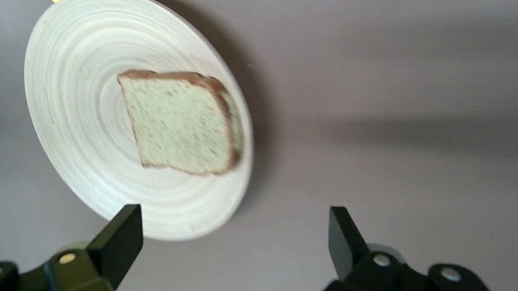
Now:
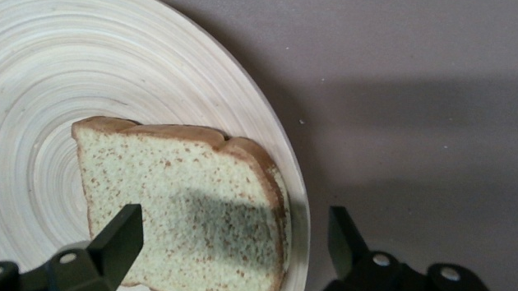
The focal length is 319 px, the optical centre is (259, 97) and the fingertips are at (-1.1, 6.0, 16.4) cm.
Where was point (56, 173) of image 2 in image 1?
[112, 105]
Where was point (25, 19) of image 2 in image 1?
[82, 14]
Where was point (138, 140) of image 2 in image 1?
[153, 82]
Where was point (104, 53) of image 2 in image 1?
[129, 32]
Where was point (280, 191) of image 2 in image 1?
[227, 104]
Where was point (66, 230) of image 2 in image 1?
[122, 140]
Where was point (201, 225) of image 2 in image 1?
[191, 127]
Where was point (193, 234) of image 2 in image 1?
[188, 133]
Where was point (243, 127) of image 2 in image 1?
[209, 71]
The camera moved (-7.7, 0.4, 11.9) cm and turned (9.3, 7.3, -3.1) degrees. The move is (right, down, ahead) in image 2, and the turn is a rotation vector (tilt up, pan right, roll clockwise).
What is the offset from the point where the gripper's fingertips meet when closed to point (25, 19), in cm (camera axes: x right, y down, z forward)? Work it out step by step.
Match in image 1: (82, 14)
Lens distortion: small
With the camera's turn undone = (82, 14) rotated by (-9.3, -7.3, 3.1) degrees = (35, 52)
Disparity in y = 52 − 19 = 33 px
Pixels from centre = 52 − 97 = -45 px
Depth = (focal length × move down − pixels from centre × move ahead) ÷ disparity = (319 × 0.4 − (-45) × 11.9) ÷ 33 = (127.6 − (-535.5)) ÷ 33 = 663.1 ÷ 33 = 20.1 cm
Right of the camera ≈ -15.0 cm
Down from the camera ≈ -5.0 cm
Offset = (right, down, depth) − fingertips = (-15.0, -5.0, 20.1) − (-1.1, 6.0, 16.4) = (-13.9, -11.0, 3.7) cm
If I closed now, would that point be between the fingertips? no
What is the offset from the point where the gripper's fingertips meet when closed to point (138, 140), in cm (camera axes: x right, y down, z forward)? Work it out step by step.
Match in image 1: (153, 82)
Lens distortion: small
With the camera's turn undone = (153, 82) rotated by (-9.3, -7.3, 3.1) degrees = (105, 127)
Disparity in x = 105 − 138 = -33 px
Pixels from centre = 105 − 259 = -154 px
Depth = (focal length × move right − pixels from centre × move ahead) ÷ disparity = (319 × (-7.7) − (-154) × 11.9) ÷ (-33) = (-2456.3 − (-1832.6)) ÷ (-33) = -623.7 ÷ (-33) = 18.9 cm
Right of the camera = (x − centre x) × depth ÷ focal length = (138 − 259) × 18.9 ÷ 319 = -7.2 cm
Down from the camera = (y − centre y) × depth ÷ focal length = (140 − 97) × 18.9 ÷ 319 = 2.5 cm
Offset = (right, down, depth) − fingertips = (-7.2, 2.5, 18.9) − (-1.1, 6.0, 16.4) = (-6.1, -3.5, 2.5) cm
If I closed now, would that point be between the fingertips? no
